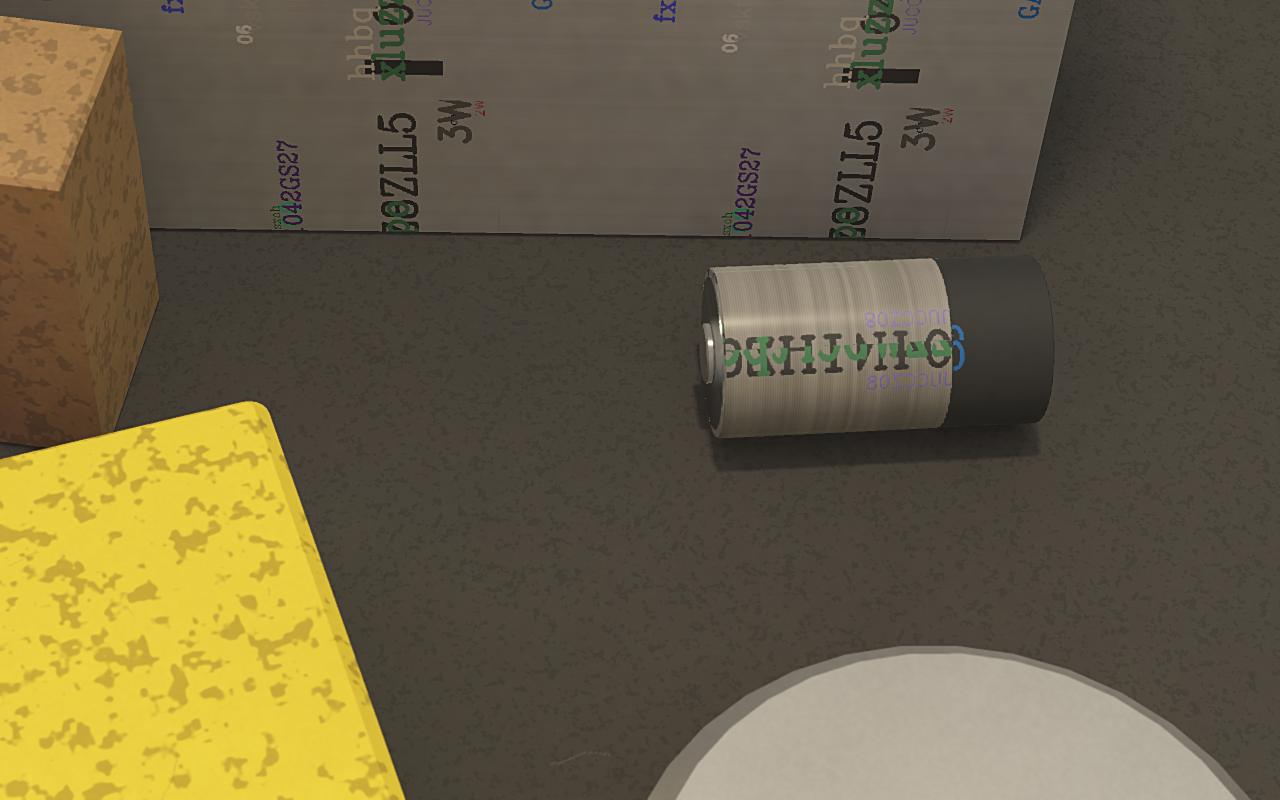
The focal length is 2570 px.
The spot at pixel (214, 441) is how far from the camera in cm? Reply in plain English.
That's 34.4 cm.
How much is the distance from the battery at (876, 345) to the spot at pixel (214, 441) in cm? Reply in plain English.
About 10.0 cm, straight-line.
Say the depth of the spot at pixel (97, 387). (Unit: cm) Reply in plain English.
I'd estimate 37.8 cm.
I need the actual distance from the spot at pixel (913, 716) to the spot at pixel (63, 468), not the on-screen one. (Unit: cm) Reply in plain English.
I get 11.6 cm.
please estimate depth for the battery at (876, 345)
(Unit: cm) Reply in plain English.
Approximately 38.0 cm.
Work out how far the spot at pixel (913, 716) is from the camera's viewpoint. (Unit: cm) Reply in plain English.
The depth is 32.3 cm.
50 cm — is the spot at pixel (63, 468) closer than that to the camera? Return a boolean.
True
